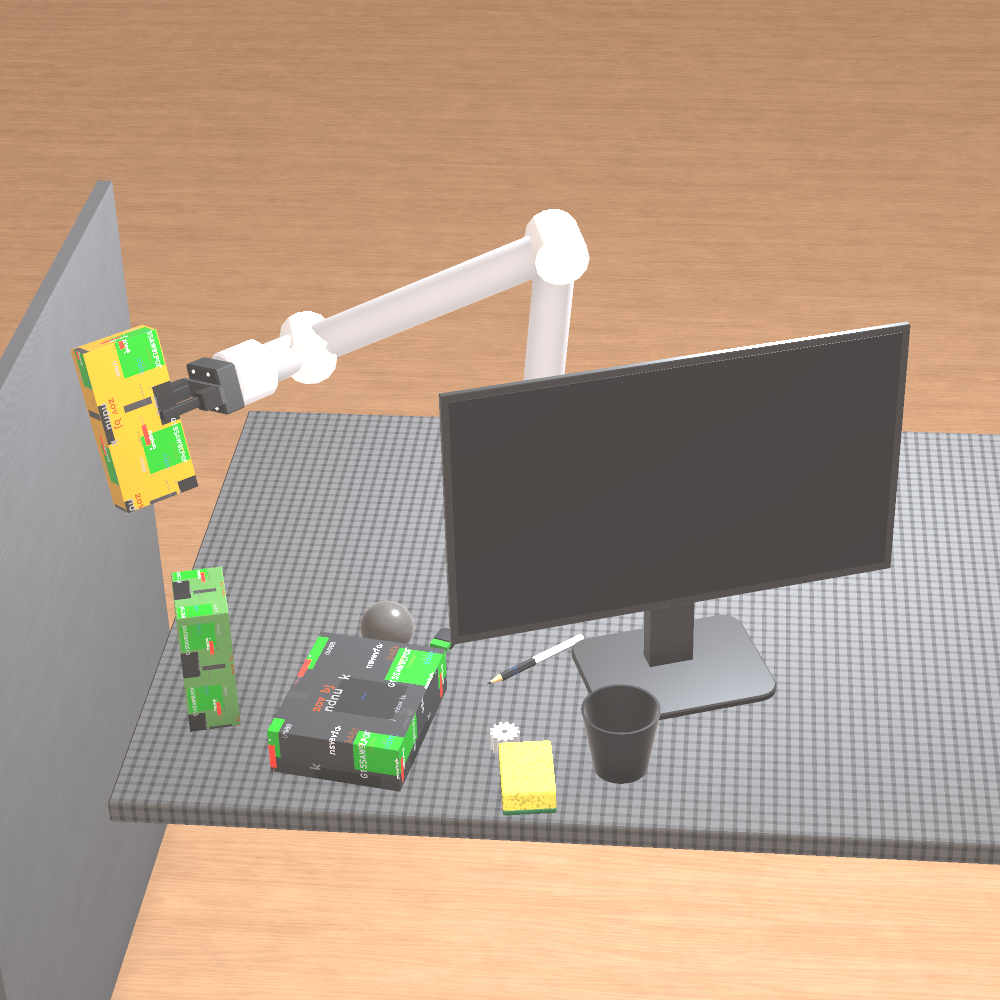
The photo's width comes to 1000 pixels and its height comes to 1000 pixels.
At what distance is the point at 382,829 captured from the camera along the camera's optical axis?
2669 millimetres

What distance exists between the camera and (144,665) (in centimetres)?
349.8

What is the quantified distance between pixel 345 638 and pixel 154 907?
88.6 cm

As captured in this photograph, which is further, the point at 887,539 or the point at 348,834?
the point at 348,834

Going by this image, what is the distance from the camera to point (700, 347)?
4.87 metres

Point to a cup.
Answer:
(620,731)

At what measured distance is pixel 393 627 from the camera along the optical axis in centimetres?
286.4

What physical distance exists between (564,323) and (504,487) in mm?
255

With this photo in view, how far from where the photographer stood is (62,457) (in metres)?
3.03

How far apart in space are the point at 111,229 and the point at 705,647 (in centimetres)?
102.0

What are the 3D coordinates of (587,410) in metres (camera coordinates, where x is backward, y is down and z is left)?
(-2.618, -0.100, -0.097)

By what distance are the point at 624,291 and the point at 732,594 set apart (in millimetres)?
2335

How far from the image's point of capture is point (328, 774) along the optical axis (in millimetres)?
2704

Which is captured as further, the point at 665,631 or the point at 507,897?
the point at 507,897

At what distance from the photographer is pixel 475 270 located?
2.78 meters

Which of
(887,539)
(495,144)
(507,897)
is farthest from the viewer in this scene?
(495,144)

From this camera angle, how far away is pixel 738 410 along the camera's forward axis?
267.0 centimetres

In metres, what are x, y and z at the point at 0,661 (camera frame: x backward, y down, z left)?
(-2.800, 0.192, 0.595)
